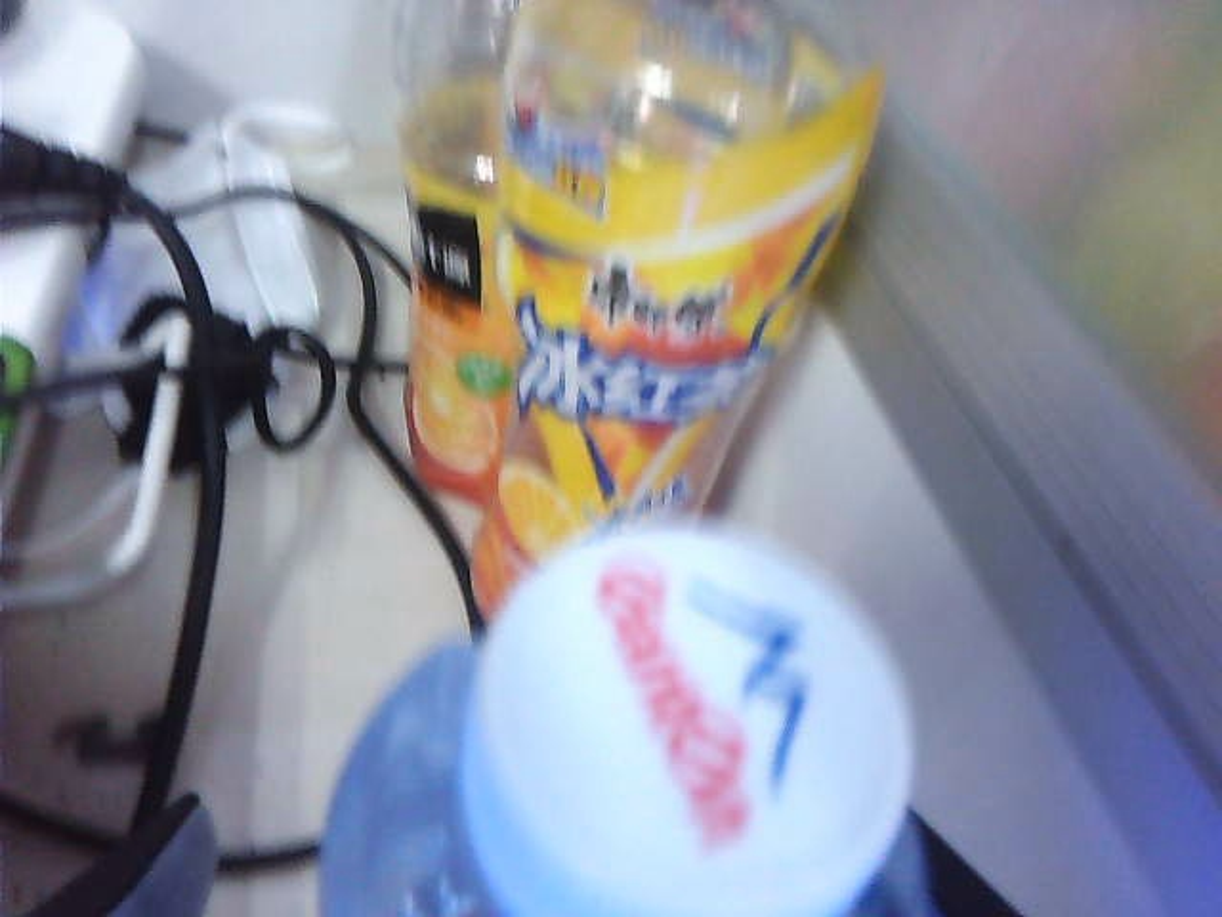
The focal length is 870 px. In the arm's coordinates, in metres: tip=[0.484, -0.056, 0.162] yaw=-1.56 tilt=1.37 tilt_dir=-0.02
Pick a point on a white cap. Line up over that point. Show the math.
White cap: pixel (690, 749)
Going straight down, the gripper lands at: (540, 793)
Gap right in the image ≈ 0.009 m
Gap up in the image ≈ -0.014 m, ignoring height (the point only appears above the landing spot because of the viewpoint)
Image right, in the arm's axes = (cos(yaw), sin(yaw)) = (cos(-1.56), sin(-1.56)) = (0.011, -1.000)
Image up, in the arm's axes = (-sin(yaw), cos(yaw)) = (1.000, 0.011)
Move = gap right × image right + gap up × image up = 0.009 × (0.011, -1.000) + (-0.014) × (1.000, 0.011) = (-0.014, -0.009) m
Goal = tip + move = (0.484, -0.056) + (-0.014, -0.009) = (0.470, -0.065) m
Length of the move = √((-0.014)² + (-0.009)²) = 0.017 m
Lined up before the move (within 0.02 m)? 0.017 < 0.02, so yes
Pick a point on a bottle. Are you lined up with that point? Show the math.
Bottle: pixel (451, 39)
Going straight down, the gripper lands at: (540, 793)
Gap right in the image ≈ -0.040 m
Gap up in the image ≈ 0.183 m
Image right, in the arm's axes = (cos(yaw), sin(yaw)) = (cos(-1.56), sin(-1.56)) = (0.011, -1.000)
Image up, in the arm's axes = (-sin(yaw), cos(yaw)) = (1.000, 0.011)
Move = gap right × image right + gap up × image up = -0.040 × (0.011, -1.000) + 0.183 × (1.000, 0.011) = (0.183, 0.042) m
Goal = tip + move = (0.484, -0.056) + (0.183, 0.042) = (0.667, -0.014) m
Length of the move = √(0.183² + 0.042²) = 0.188 m
Lined up (within 0.02 m)? 0.188 ≥ 0.02, so no
